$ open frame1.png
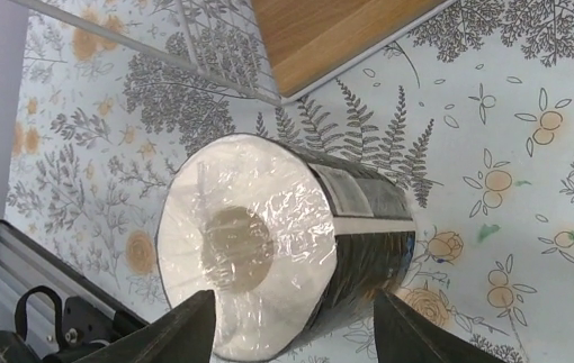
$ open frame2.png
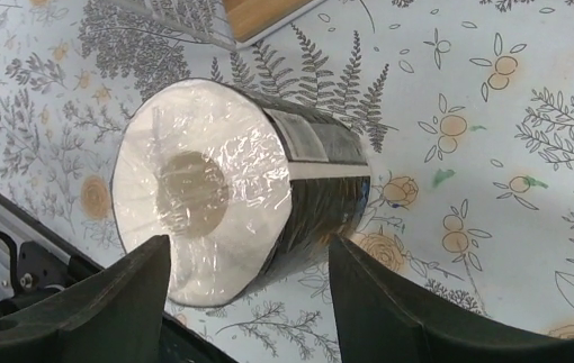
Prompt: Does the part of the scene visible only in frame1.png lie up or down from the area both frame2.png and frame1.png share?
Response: up

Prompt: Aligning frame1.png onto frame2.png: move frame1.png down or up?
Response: up

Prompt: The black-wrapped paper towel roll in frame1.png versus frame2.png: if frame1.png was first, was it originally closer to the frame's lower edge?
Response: yes

